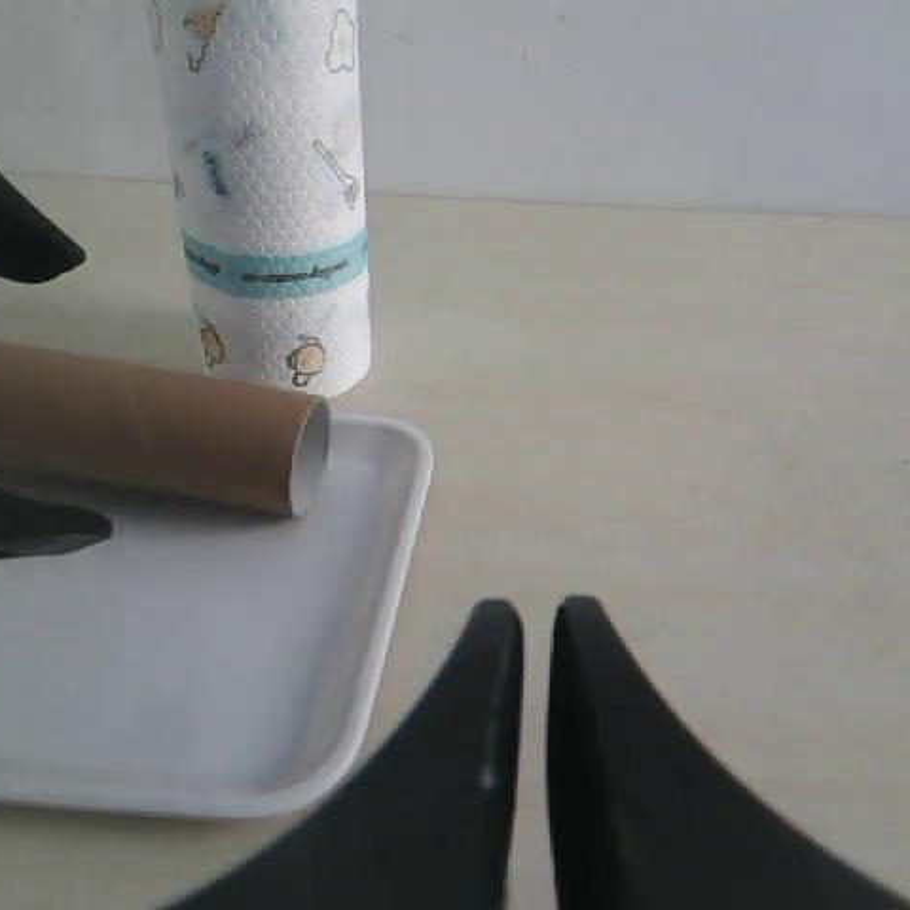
To bring the white tray at (181, 668) to the brown cardboard tube, should the robot move it toward the left or the right side of the image?
=> left
Relative to the brown cardboard tube, is the printed paper towel roll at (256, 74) on the left or the right in the image?
=> right
In the image, should the brown cardboard tube move up or down to reach the white tray at (181, 668)?
=> down
